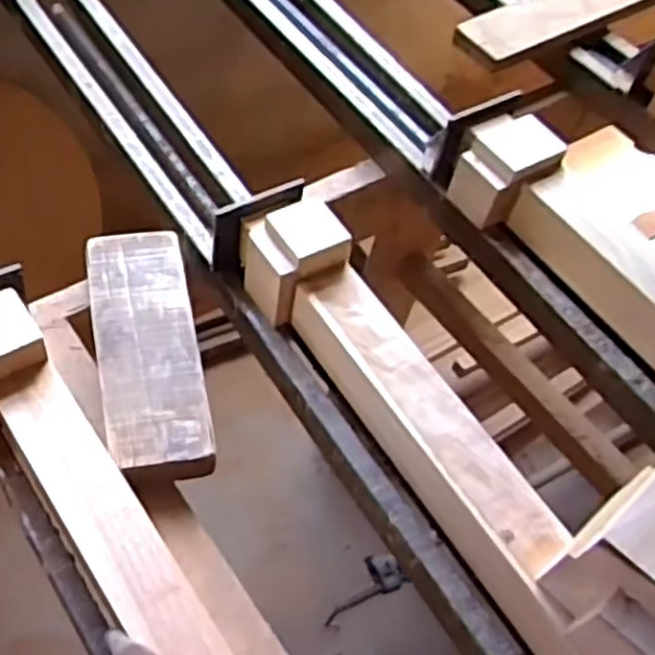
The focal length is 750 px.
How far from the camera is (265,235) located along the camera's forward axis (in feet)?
2.578

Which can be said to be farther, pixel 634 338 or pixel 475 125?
pixel 475 125

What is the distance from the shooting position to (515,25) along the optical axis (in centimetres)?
108.7

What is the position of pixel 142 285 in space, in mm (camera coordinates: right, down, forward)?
(-209, -43, 831)

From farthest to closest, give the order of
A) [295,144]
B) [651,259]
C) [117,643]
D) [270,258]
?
[295,144]
[651,259]
[270,258]
[117,643]

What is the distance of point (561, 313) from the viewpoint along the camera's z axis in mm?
882

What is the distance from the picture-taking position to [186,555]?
715 millimetres

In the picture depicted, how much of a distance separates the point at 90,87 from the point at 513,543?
0.769m

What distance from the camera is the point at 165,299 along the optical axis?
82.2cm

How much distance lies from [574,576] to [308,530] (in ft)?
2.904

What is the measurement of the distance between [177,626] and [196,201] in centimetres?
53.4

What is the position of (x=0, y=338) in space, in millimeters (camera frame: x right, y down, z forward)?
(-297, 11, 653)

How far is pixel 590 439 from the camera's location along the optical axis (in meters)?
1.029

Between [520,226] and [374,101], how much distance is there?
11.02 inches

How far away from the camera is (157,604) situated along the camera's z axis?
56.6cm

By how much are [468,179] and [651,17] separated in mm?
534

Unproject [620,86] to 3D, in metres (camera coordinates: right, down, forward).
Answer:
(0.361, -0.292, 1.075)

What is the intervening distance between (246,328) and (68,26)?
56.9 centimetres

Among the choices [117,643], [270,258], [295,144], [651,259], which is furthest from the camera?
[295,144]

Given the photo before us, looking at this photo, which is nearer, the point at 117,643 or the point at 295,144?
the point at 117,643

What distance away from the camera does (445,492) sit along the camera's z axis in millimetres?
682

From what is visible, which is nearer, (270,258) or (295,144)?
(270,258)

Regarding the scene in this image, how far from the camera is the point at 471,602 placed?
2.187 ft
